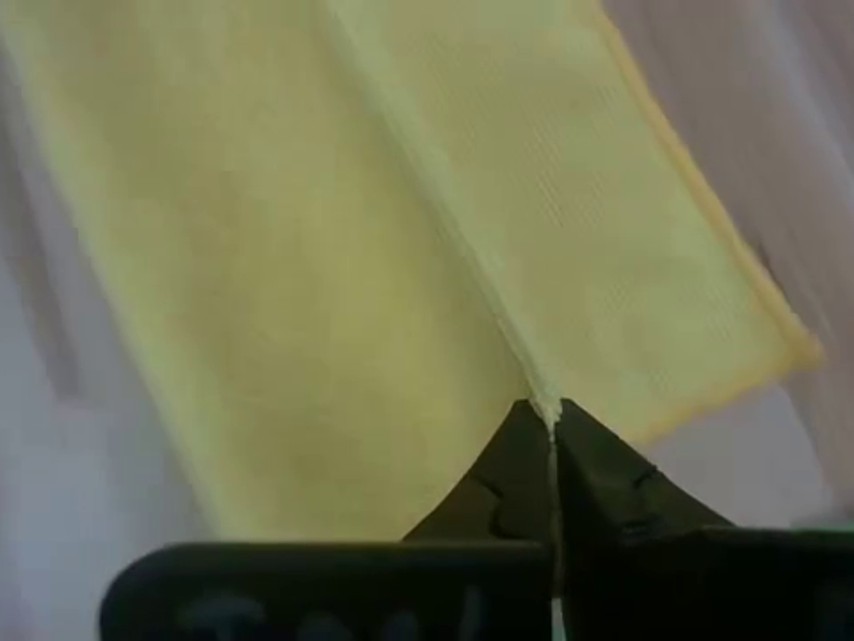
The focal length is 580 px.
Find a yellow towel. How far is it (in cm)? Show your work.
Pixel: (408, 232)
Edge pixels: (116, 308), (640, 81)
Apparent span = √((640 - 116)² + (308 - 81)²) = 571 px
True span ≈ 16.0 cm
Distance = focal length × true span / apparent span = 580 × 16.0 / 571 = 16.3 cm
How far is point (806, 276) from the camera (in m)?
0.156
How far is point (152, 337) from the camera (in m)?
0.157
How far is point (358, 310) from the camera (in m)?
0.155
